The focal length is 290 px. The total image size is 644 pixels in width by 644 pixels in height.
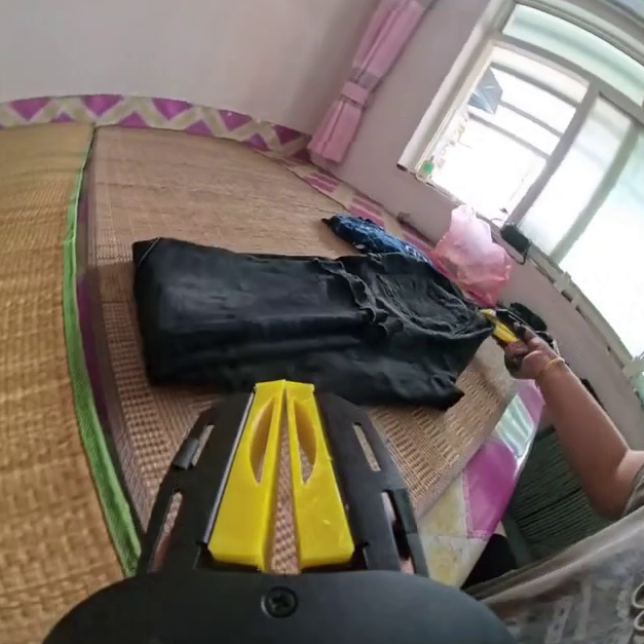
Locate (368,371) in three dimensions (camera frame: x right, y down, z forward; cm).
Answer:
(6.6, 6.7, 40.0)

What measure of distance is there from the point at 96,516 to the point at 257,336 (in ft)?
0.777

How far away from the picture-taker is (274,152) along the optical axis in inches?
82.84

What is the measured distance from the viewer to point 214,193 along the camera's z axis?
78.4 centimetres

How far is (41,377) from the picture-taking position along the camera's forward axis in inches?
7.68

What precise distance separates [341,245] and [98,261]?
2.096ft

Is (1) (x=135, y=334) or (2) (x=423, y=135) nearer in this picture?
(1) (x=135, y=334)

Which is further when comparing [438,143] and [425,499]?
[438,143]

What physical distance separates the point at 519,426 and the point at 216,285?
0.750 m

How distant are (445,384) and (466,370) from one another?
21.8 centimetres

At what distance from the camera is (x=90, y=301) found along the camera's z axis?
0.972ft

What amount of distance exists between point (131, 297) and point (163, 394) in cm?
16.3

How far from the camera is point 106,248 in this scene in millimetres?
388

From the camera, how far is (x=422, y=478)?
13.58 inches

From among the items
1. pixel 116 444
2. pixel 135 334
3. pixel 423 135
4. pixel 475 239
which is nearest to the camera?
pixel 116 444

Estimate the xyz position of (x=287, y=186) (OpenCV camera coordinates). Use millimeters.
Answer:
(-138, -598, 1213)

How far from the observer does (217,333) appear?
28.0cm

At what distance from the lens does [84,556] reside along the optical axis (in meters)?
0.115

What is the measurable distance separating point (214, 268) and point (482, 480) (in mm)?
541

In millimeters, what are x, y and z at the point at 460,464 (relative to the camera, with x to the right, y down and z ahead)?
(233, 219, 404)

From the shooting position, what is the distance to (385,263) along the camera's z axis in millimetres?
716

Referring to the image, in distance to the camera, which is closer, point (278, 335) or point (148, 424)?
point (148, 424)

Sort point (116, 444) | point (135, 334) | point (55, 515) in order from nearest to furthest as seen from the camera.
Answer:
point (55, 515), point (116, 444), point (135, 334)
